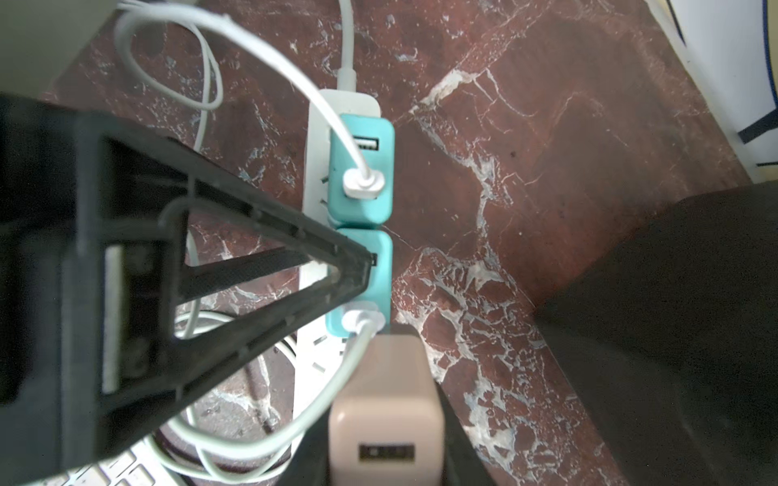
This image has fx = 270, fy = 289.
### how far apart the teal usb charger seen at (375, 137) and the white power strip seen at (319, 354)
10.3 cm

